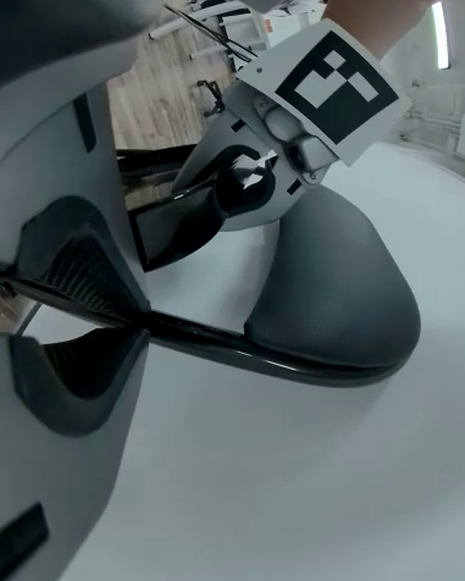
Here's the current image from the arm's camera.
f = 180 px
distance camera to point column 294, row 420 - 16.5 cm
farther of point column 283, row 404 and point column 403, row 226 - Point column 403, row 226
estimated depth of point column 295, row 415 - 16.8 cm
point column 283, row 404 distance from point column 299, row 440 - 4.3 cm
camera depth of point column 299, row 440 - 15.1 cm
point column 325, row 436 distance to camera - 14.6 cm
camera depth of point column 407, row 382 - 15.5 cm
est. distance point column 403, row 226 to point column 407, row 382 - 35.7 cm
